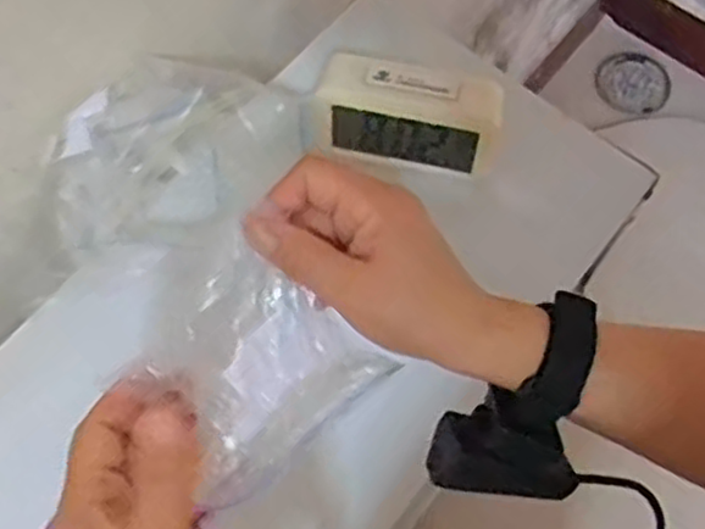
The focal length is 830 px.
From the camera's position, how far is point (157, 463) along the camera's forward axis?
310 millimetres

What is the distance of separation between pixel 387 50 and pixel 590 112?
1.077m

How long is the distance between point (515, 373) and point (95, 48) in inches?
14.95

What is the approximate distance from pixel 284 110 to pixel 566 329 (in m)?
0.359

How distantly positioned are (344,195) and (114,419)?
0.137 meters

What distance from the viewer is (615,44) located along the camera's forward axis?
5.480 feet

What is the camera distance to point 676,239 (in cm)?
154.0

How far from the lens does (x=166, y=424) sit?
0.311 m

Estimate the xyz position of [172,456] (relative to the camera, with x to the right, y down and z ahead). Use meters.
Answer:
(-0.067, 0.072, 0.311)

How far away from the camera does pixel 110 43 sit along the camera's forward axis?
1.924 feet

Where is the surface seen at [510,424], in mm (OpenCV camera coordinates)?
(74, 75, 384)

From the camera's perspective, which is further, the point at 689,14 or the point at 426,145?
the point at 689,14

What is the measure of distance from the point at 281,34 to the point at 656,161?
101.9cm

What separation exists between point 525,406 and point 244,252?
14.7 centimetres

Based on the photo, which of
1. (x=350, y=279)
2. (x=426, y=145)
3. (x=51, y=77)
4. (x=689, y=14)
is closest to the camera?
(x=350, y=279)

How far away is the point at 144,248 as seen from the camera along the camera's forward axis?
60.0cm

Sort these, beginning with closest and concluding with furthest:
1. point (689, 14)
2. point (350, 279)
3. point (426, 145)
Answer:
point (350, 279) → point (426, 145) → point (689, 14)

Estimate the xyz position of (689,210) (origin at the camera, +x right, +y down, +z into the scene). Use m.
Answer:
(0.618, -0.100, 1.494)

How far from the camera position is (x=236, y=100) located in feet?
2.149

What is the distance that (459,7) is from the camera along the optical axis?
1086 millimetres

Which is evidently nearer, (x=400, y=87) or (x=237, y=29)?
(x=400, y=87)

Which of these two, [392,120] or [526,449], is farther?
[392,120]

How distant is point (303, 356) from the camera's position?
38.2cm
